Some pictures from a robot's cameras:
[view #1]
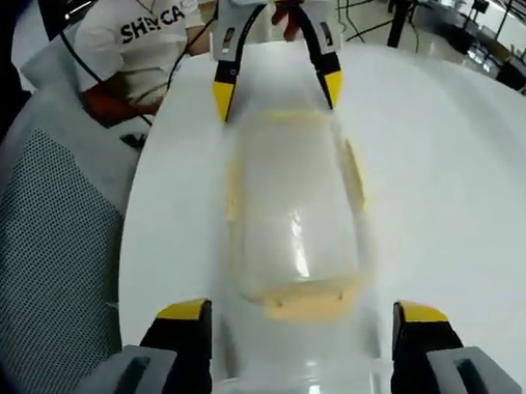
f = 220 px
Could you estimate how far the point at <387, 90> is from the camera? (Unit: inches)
Around 10.0 inches.
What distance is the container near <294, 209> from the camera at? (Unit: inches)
Around 7.0 inches.
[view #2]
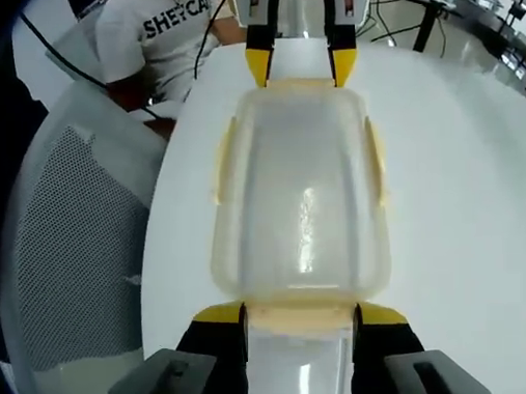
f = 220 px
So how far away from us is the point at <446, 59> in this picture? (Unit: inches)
Around 12.1 inches.
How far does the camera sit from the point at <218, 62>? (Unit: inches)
Around 14.1 inches.
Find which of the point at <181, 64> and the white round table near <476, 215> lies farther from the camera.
The point at <181, 64>.
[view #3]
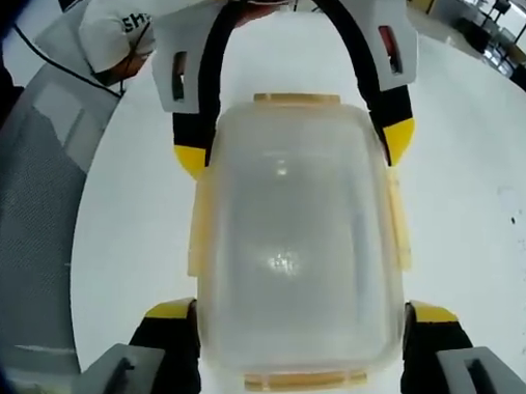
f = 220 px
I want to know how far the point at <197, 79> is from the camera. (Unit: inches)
Around 3.5 inches.
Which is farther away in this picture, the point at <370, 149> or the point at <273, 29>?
The point at <273, 29>.
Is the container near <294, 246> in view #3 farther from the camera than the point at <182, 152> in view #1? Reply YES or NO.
NO.
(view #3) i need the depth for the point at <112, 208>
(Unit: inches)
Around 8.2 inches.
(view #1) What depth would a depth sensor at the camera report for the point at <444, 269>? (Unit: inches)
Around 5.2 inches.
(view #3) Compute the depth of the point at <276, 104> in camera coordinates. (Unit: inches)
Around 8.0 inches.
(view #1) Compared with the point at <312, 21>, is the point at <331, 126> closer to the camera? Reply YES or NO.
NO.
